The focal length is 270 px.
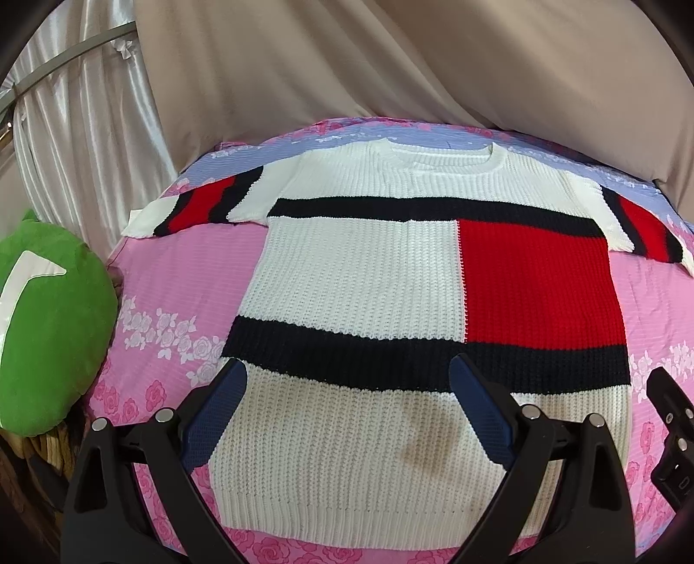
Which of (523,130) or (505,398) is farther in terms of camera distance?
(523,130)

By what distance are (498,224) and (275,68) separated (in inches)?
21.38

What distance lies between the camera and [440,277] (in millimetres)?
254

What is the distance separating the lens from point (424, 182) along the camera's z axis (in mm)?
348

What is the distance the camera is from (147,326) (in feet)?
0.90

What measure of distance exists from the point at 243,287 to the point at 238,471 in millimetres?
193

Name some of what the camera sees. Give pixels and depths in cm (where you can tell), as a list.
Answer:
- ribbed hem [369, 516]
- knit sweater [417, 278]: 25.6 cm

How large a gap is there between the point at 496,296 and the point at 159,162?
706 millimetres

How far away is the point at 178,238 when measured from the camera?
363 millimetres

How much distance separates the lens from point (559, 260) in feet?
0.79

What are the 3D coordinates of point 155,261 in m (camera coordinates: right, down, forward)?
(-0.301, -0.033, 0.342)

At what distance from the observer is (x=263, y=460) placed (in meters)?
0.17

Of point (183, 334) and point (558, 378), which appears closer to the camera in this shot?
point (558, 378)

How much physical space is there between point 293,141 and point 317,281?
1.298 ft

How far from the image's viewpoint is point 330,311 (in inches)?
9.55

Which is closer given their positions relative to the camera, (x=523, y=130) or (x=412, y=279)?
(x=412, y=279)

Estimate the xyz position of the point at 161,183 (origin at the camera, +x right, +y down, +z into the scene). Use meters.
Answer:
(-0.452, -0.243, 0.504)

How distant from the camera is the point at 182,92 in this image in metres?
0.40
